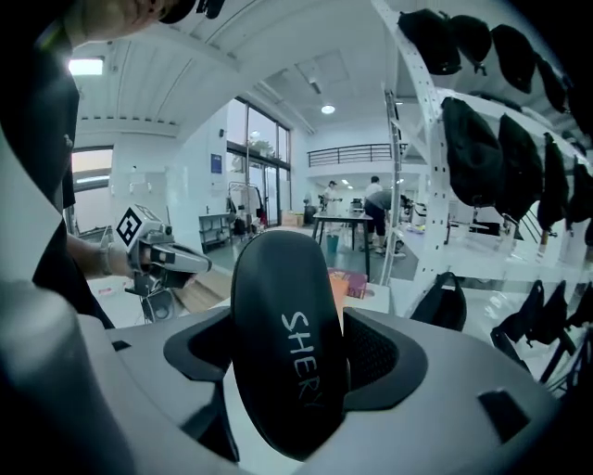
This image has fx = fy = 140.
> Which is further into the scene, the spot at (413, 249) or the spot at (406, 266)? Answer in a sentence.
Comparing the spot at (413, 249) with the spot at (406, 266), the object at greater depth is the spot at (406, 266).
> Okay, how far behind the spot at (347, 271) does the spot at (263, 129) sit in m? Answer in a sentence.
The depth of the spot at (263, 129) exceeds that of the spot at (347, 271) by 3.31 meters.
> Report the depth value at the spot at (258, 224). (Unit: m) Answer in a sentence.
From the lens, the spot at (258, 224) is about 3.78 meters away.
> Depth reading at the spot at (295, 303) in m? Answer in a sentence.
The camera depth at the spot at (295, 303) is 0.09 meters.
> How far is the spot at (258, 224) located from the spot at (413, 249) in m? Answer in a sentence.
Between the spot at (258, 224) and the spot at (413, 249), the distance is 3.72 meters.
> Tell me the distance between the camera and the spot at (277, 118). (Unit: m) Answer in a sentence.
Relative to the camera, the spot at (277, 118) sits at a depth of 4.26 meters.
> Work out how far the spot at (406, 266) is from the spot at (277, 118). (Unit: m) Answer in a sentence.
A straight line from the spot at (406, 266) to the spot at (277, 118) would be 5.97 meters long.
